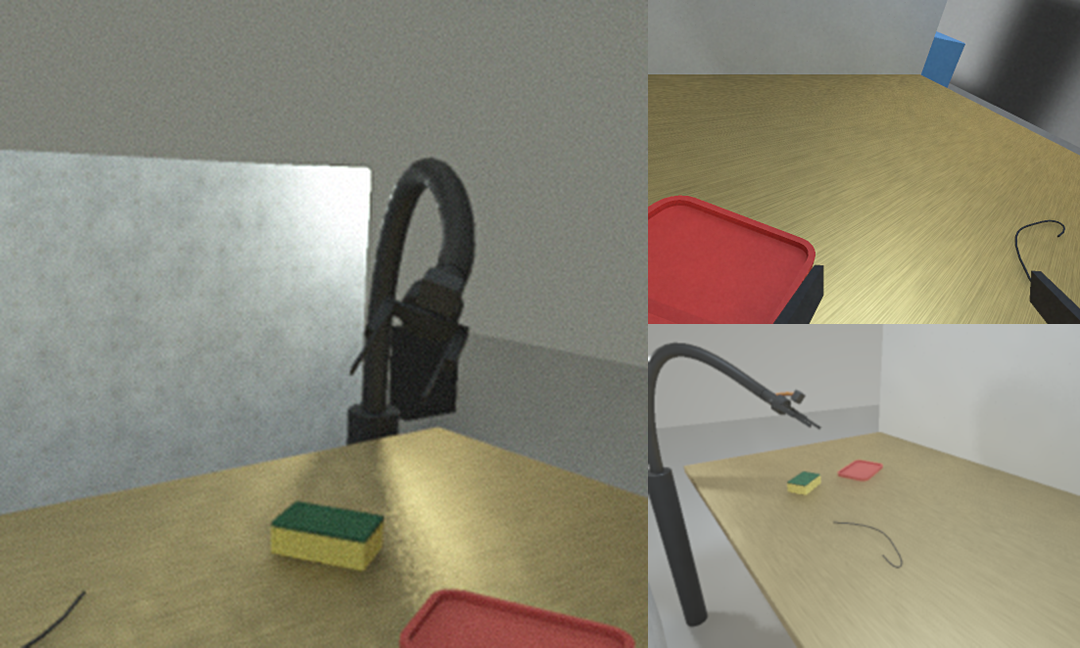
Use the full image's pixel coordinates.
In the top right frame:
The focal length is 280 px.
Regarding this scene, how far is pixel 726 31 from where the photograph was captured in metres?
0.651

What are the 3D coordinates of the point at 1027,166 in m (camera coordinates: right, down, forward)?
(0.451, 0.011, 0.718)

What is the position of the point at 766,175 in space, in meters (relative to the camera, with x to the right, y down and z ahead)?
(-0.138, 0.020, 0.433)

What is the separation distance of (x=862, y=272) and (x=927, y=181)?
0.250 metres

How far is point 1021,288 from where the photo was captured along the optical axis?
1.172ft

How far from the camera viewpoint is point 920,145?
2.138 feet

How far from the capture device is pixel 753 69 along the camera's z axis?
73.8cm

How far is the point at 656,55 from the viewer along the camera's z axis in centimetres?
59.5

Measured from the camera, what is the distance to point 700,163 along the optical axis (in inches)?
16.59

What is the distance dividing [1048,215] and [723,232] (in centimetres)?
56.3

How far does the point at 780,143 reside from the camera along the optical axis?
1.683ft

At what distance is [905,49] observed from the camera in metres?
1.120

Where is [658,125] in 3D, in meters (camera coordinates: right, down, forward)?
(-0.306, -0.055, 0.472)

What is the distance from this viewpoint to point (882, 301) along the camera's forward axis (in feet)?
0.992
